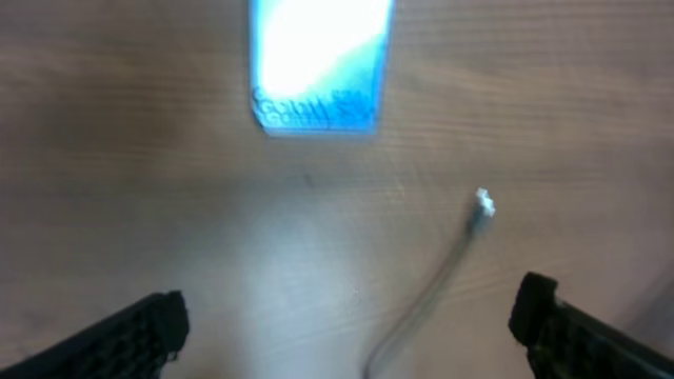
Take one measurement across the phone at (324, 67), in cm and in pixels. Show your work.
Actual size ≈ 8.2 cm
Endpoints: (251, 67), (383, 67)
Size in pixels = 383 − 251 = 132 px
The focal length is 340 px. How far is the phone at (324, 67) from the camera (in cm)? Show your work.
Depth = focal length × actual size ÷ size in pixels = 340 × 8.2 ÷ 132 = 21.1 cm
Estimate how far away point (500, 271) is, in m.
0.311
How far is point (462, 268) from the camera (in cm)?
29.9
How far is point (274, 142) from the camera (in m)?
0.219
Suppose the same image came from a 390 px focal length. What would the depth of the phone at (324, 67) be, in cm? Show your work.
Depth = focal length × actual size ÷ size in pixels = 390 × 8.2 ÷ 132 = 24.2 cm
